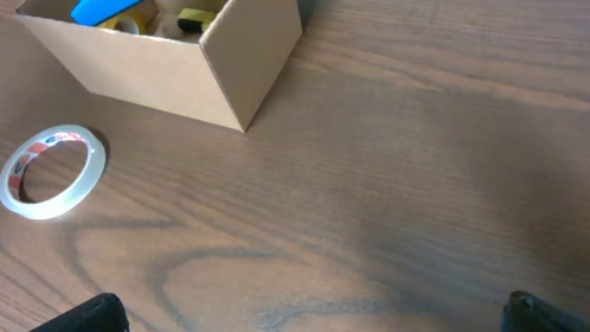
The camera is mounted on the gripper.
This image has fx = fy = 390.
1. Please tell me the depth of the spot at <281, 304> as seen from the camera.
26.0 cm from the camera.
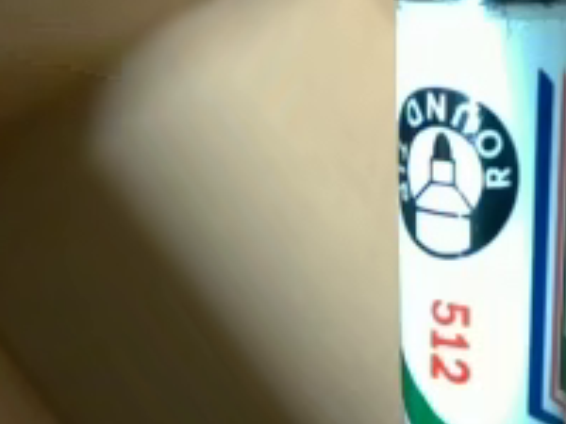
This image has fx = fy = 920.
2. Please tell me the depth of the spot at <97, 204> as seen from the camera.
24.6 cm from the camera.
